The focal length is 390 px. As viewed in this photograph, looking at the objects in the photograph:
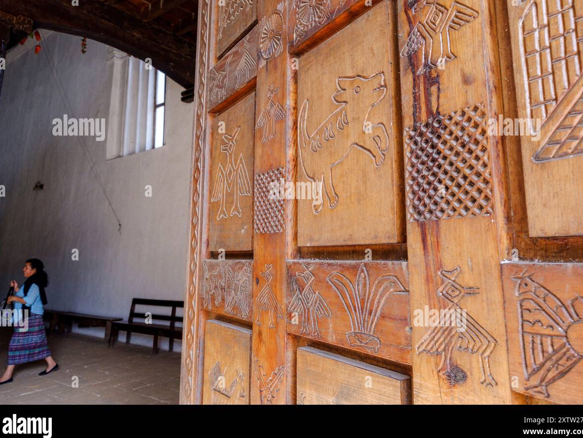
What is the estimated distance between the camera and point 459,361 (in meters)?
0.71

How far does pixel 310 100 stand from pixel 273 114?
18 cm

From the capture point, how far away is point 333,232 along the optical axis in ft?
3.49

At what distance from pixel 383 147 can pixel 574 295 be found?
0.49 meters

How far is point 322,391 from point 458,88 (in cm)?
82

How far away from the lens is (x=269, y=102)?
137cm

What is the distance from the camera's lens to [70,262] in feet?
28.0

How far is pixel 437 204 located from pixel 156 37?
16.6 feet

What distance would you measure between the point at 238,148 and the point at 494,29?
1.09m

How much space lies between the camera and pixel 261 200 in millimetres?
1367

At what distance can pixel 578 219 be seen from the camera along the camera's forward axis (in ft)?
1.97

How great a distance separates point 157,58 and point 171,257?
10.00 ft

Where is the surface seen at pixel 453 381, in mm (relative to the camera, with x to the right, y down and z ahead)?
(300, 302, 723)

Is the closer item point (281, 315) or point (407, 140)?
point (407, 140)

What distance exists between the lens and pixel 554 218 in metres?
0.63

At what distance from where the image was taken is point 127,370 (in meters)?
5.07

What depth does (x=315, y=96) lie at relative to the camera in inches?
46.5

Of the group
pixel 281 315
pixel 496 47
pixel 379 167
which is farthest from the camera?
pixel 281 315

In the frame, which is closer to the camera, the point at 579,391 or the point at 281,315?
the point at 579,391

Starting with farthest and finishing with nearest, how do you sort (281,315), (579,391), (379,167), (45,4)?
(45,4) → (281,315) → (379,167) → (579,391)

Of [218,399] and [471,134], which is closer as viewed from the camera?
[471,134]

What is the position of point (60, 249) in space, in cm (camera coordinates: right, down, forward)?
(-529, 70, 897)

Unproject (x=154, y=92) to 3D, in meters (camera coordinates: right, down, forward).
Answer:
(-2.63, -2.43, 7.49)
